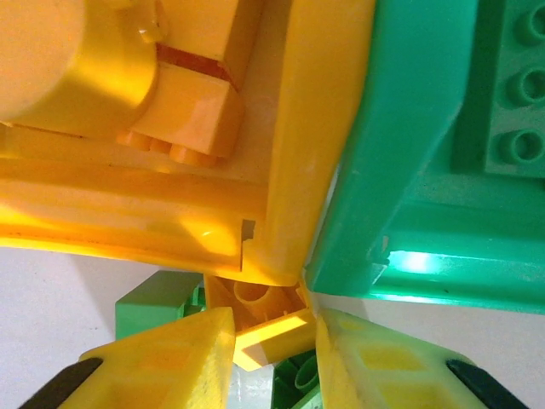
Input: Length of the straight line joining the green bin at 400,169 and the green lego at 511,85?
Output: approximately 6.9 centimeters
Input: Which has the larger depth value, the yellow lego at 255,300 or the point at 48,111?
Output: the yellow lego at 255,300
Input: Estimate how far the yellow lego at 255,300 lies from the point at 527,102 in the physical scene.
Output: approximately 9.2 centimeters
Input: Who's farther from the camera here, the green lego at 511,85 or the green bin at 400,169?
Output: the green lego
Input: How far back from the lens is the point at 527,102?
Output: approximately 8.9 centimeters
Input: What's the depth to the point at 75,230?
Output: approximately 8.5 centimeters
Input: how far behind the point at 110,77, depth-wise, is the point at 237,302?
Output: approximately 3.7 centimeters
